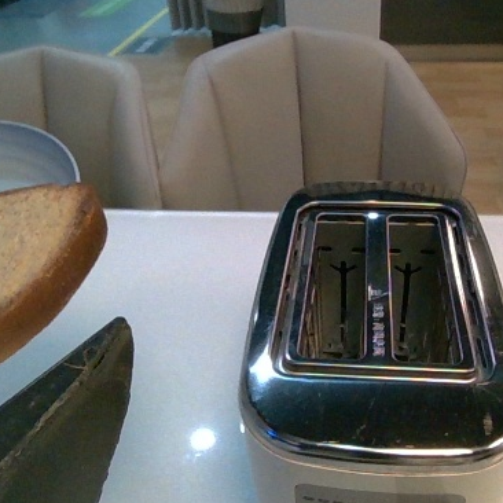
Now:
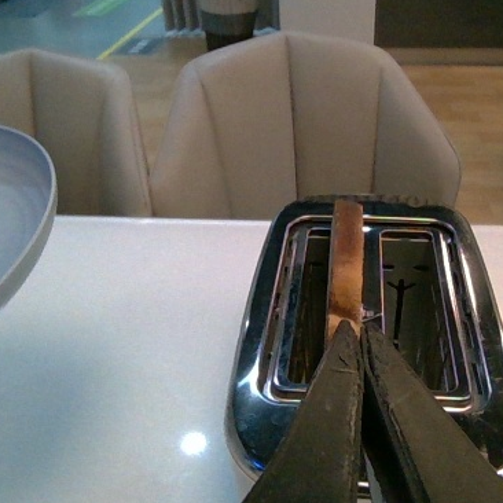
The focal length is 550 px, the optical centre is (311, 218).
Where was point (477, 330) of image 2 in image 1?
[482, 307]
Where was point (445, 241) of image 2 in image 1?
[451, 225]
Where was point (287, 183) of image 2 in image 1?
[295, 177]
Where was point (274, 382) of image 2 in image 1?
[285, 357]
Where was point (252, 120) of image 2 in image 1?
[259, 114]
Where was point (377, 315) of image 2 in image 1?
[384, 294]
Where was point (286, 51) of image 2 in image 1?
[293, 46]
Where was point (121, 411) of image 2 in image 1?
[135, 395]
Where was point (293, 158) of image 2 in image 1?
[300, 152]
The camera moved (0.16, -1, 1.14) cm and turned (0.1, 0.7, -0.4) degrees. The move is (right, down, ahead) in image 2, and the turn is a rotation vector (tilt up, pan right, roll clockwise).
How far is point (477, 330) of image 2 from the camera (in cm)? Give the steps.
In image 1: (482, 307)
Lens distortion: small
Corrected for the turn = (482, 307) rotated by (-0.1, -0.7, 0.4) degrees = (474, 309)
Parallax in y = 309 - 330 = -21 px
Pixels from centre = 309 - 218 = 91 px
Depth = (focal length · move down - pixels from centre · move ahead) / parallax = (550 · (-1) - 91 · 1.14) / (-21) = (-550 - 103.74) / (-21) = -653.74 / (-21) = 31.1 cm
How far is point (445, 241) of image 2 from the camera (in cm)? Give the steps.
In image 1: (451, 225)
Lens distortion: small
Corrected for the turn = (451, 225) rotated by (-0.1, -0.7, 0.4) degrees = (444, 227)
Parallax in y = 227 - 241 = -14 px
Pixels from centre = 227 - 218 = 9 px
Depth = (focal length · move down - pixels from centre · move ahead) / parallax = (550 · (-1) - 9 · 1.14) / (-14) = (-550 - 10.26) / (-14) = -560.26 / (-14) = 40.0 cm
